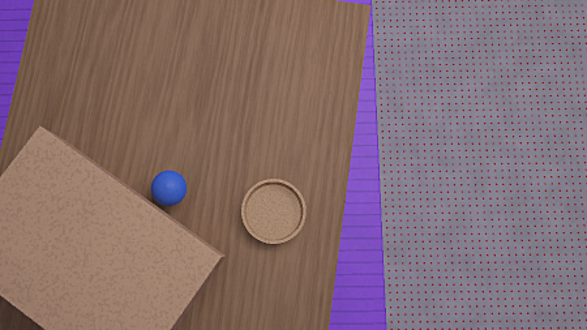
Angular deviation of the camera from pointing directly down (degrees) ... 8
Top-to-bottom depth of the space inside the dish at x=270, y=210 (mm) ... 13
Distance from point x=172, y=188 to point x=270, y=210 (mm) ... 123
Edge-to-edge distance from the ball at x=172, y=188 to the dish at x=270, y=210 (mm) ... 69
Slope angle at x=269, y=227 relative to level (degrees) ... 0
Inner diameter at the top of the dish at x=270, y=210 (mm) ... 71
